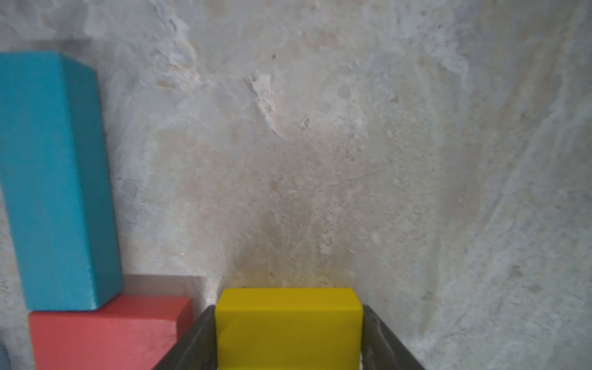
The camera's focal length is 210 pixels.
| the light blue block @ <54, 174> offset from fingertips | left by 88 millimetres, then up by 60 millimetres, then forward by 10 millimetres |
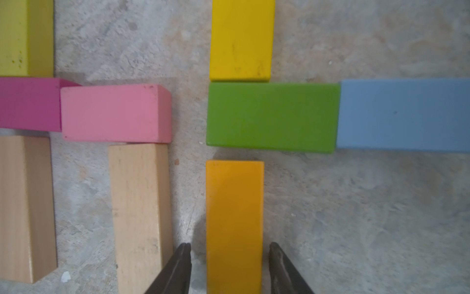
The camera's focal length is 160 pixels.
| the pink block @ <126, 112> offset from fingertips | left by 56 millimetres, then up by 67 millimetres, then forward by 27 millimetres |
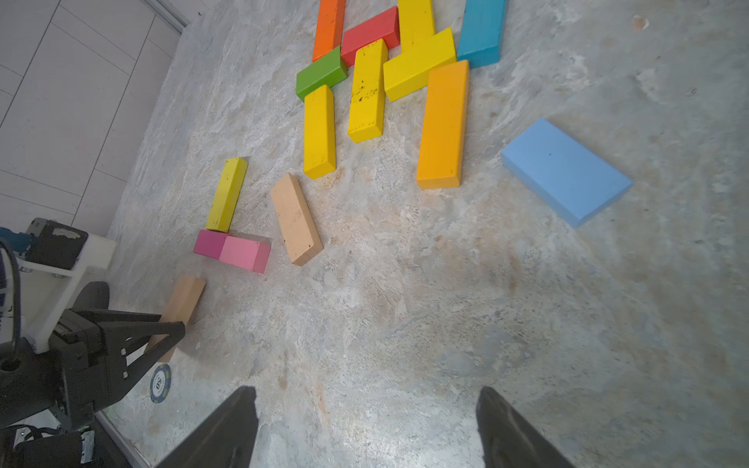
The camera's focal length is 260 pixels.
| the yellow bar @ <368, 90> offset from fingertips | right by 2 millimetres, then up by 101 millimetres, then forward by 215 millimetres |
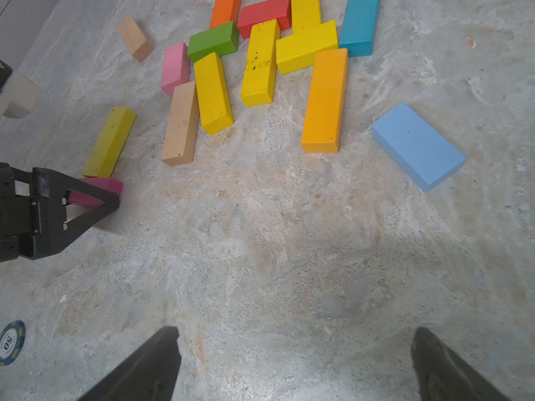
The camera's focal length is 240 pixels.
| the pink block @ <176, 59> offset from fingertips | left by 148 millimetres, then up by 102 millimetres, then forward by 277 millimetres |
